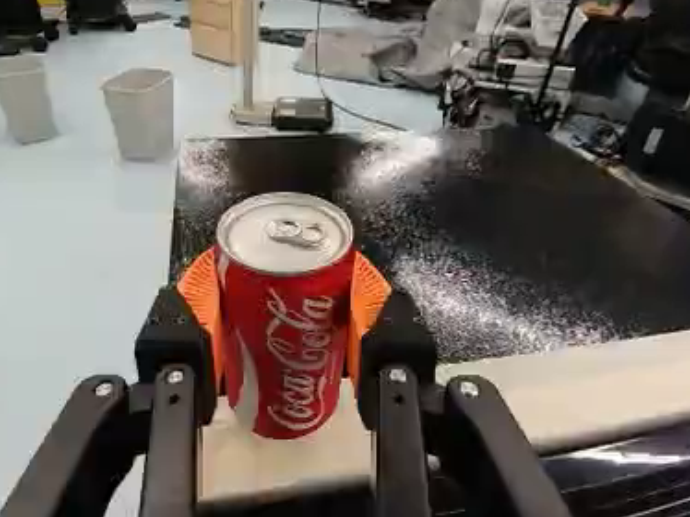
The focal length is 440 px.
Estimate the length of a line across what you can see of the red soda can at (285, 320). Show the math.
Actual size ~ 12.1 cm
Edge pixels: (285, 194), (285, 438)
Size in the image = 438 - 194 = 244 px
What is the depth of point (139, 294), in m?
1.390
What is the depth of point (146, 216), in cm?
175.6
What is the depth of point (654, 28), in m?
2.144
